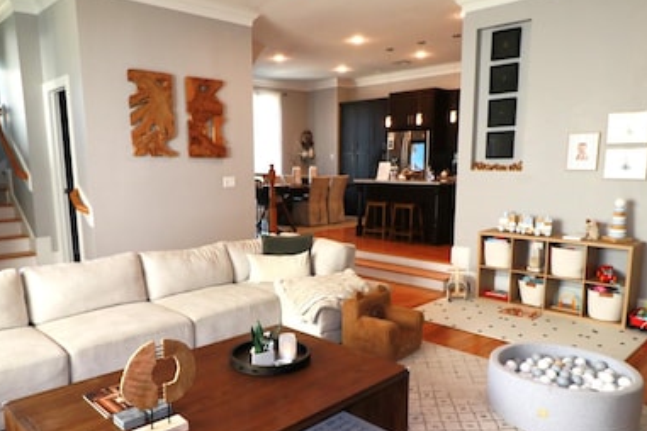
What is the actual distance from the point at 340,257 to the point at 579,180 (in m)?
2.34

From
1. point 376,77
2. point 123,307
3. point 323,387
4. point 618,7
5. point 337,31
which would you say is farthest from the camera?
point 376,77

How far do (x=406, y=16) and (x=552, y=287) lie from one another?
11.0 feet

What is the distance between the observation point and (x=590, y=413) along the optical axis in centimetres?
241

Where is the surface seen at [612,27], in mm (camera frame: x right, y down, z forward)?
(2441, -1569, 4481)

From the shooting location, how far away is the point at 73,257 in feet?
17.9

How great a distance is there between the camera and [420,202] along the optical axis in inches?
291

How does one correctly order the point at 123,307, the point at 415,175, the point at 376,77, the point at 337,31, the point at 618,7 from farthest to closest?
the point at 376,77, the point at 415,175, the point at 337,31, the point at 618,7, the point at 123,307

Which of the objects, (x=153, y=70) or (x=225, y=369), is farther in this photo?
(x=153, y=70)

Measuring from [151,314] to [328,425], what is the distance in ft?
4.58

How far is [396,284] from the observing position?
5.98m

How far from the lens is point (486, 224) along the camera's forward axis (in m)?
5.33

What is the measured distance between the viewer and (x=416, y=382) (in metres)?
3.18

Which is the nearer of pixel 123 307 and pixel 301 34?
pixel 123 307

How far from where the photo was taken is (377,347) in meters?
3.31

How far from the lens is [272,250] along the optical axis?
426cm

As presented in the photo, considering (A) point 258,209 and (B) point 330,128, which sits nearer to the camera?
(A) point 258,209

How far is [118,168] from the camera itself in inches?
184

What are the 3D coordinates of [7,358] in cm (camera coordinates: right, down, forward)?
(-165, 75, 255)

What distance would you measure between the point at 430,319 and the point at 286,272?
55.9 inches

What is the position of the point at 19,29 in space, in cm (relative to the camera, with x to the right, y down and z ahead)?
(-302, -183, 514)

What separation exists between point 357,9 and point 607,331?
3.99 metres

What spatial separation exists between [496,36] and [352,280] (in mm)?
3026
